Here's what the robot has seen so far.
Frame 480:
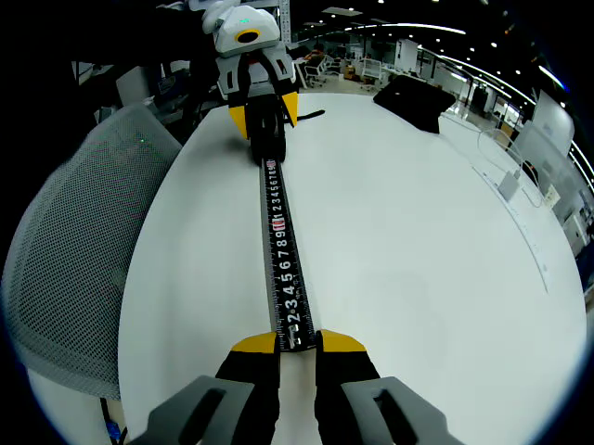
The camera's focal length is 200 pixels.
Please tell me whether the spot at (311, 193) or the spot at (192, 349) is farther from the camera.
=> the spot at (311, 193)
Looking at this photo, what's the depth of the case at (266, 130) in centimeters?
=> about 21.2 cm
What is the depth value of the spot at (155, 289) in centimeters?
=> about 14.3 cm
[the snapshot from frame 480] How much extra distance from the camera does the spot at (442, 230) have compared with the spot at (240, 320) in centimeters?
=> about 4.2 cm
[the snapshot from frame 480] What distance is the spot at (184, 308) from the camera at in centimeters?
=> about 13.5 cm
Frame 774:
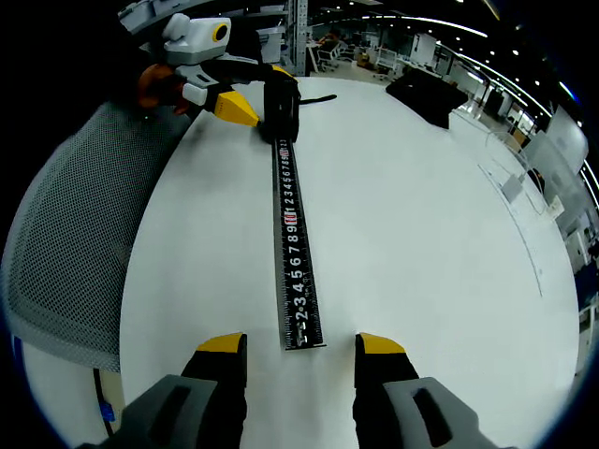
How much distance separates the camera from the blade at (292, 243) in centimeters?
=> about 15.9 cm
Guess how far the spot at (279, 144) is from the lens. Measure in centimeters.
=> about 23.1 cm
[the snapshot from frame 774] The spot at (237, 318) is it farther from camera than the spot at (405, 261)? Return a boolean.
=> false
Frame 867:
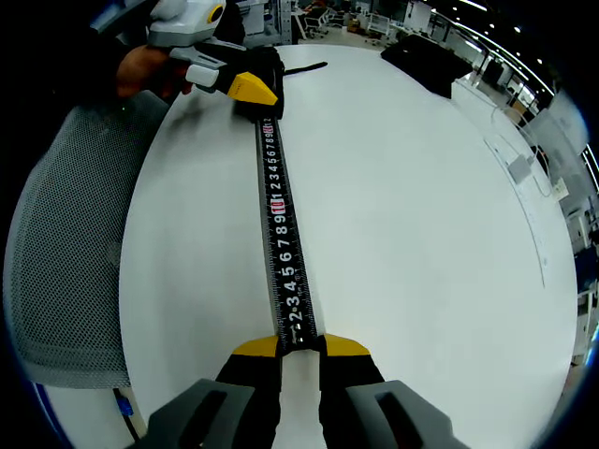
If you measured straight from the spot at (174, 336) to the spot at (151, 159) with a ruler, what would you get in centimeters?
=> about 21.6 cm
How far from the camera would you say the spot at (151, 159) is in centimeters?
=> about 18.9 cm
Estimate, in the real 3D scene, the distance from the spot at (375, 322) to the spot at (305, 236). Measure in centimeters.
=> about 8.3 cm
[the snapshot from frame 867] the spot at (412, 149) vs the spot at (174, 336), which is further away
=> the spot at (412, 149)
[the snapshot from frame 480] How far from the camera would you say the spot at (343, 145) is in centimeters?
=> about 26.8 cm
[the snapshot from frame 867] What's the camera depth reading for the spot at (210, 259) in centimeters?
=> about 14.4 cm
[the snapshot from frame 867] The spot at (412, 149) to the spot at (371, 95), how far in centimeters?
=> about 12.0 cm
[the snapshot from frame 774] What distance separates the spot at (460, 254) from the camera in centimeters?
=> about 16.6 cm
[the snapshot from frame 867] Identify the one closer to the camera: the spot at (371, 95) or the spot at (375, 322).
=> the spot at (375, 322)
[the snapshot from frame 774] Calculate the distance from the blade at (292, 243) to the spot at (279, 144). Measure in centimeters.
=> about 14.4 cm
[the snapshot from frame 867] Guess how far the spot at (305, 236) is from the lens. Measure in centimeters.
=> about 15.0 cm
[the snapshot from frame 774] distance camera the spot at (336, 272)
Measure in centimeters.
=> about 15.7 cm
